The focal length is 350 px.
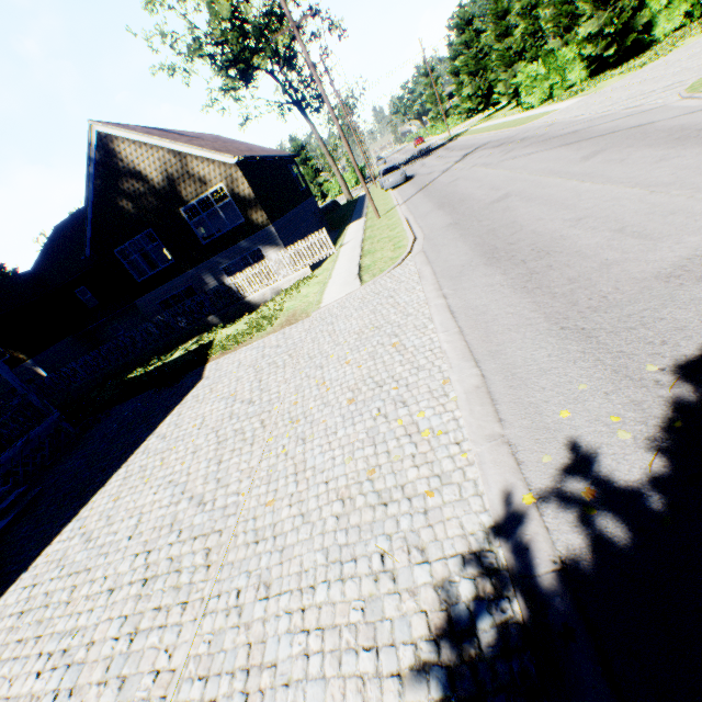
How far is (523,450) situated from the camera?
3.50 meters

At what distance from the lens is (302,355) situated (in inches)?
328

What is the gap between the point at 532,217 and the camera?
866 cm

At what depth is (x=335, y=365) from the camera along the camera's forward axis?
6977 mm

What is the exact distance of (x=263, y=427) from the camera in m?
6.40

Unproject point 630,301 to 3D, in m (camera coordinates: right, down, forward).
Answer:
(3.63, -0.65, 4.57)

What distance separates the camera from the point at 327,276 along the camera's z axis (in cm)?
1390

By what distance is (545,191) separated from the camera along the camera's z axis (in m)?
9.87

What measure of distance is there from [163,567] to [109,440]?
6952 millimetres

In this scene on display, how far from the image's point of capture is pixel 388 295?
8.81m

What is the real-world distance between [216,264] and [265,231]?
362cm

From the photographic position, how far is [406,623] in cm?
272

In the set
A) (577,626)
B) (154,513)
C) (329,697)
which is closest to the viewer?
(577,626)

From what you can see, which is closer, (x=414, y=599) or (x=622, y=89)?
(x=414, y=599)

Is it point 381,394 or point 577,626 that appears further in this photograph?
point 381,394

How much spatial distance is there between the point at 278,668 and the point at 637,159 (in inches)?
471

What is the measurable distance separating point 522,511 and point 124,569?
5315 millimetres

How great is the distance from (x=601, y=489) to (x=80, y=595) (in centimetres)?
661

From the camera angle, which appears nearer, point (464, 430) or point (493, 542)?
point (493, 542)

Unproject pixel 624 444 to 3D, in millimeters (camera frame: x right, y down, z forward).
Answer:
(2401, 823, 3080)

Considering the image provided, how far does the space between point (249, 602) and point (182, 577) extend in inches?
51.1

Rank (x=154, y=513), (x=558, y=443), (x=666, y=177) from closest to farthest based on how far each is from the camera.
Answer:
(x=558, y=443)
(x=154, y=513)
(x=666, y=177)

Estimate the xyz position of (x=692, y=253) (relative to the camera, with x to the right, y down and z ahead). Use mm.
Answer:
(4631, -1316, 4758)
